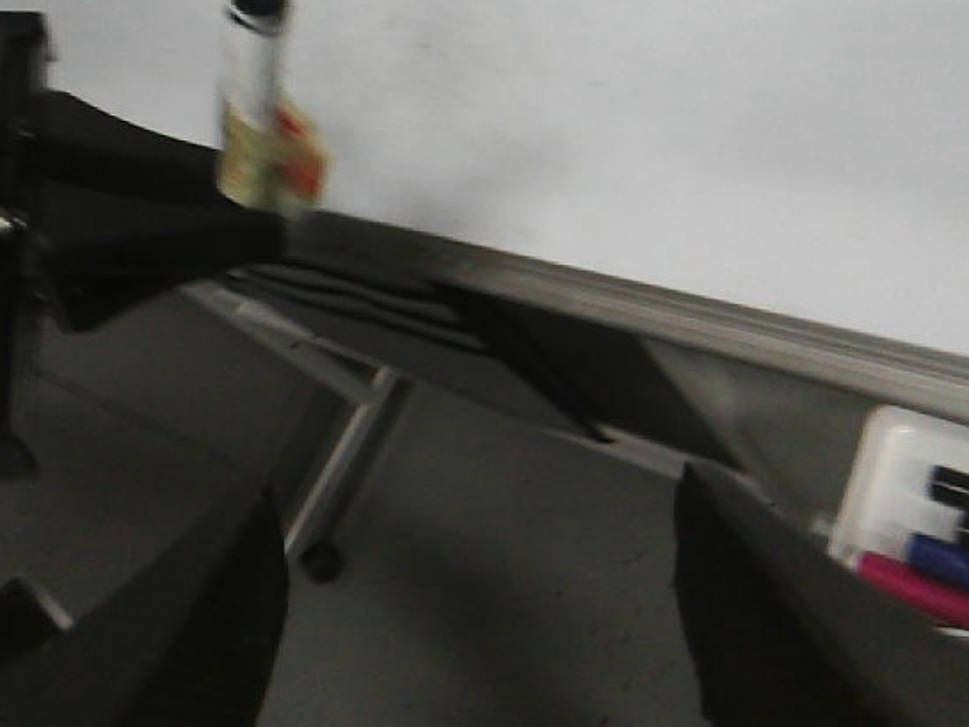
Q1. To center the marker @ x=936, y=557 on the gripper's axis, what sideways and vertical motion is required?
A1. Right 19.3 centimetres and down 15.7 centimetres

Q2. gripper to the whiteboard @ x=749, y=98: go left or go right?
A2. Right

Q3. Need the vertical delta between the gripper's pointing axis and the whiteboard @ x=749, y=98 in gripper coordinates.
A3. Up 3.6 centimetres

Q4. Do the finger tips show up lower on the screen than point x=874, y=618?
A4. No

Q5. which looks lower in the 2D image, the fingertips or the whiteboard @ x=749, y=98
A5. The fingertips

